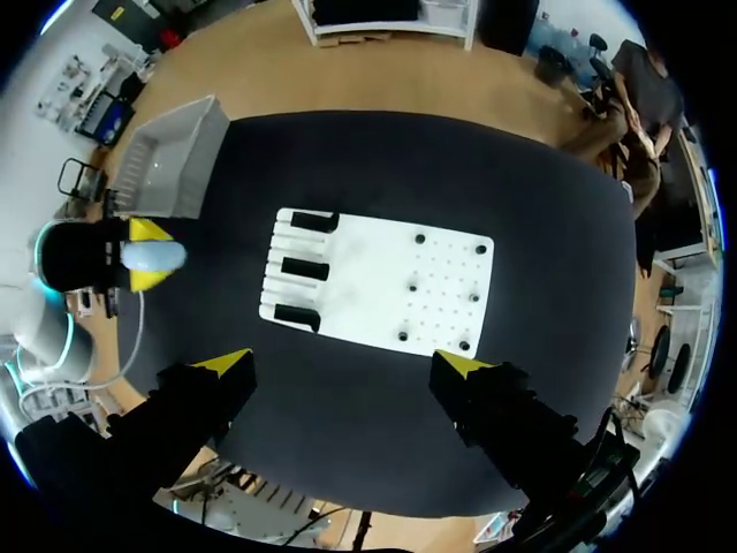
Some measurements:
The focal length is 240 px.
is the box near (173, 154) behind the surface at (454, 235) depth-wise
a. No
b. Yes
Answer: b.
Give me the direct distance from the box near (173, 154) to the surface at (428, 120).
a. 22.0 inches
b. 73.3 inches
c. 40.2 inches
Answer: a.
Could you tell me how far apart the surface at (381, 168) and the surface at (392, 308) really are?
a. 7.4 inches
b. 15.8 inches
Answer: a.
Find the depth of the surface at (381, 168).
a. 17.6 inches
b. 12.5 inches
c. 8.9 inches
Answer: b.
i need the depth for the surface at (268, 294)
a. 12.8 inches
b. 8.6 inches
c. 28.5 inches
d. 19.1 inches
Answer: a.
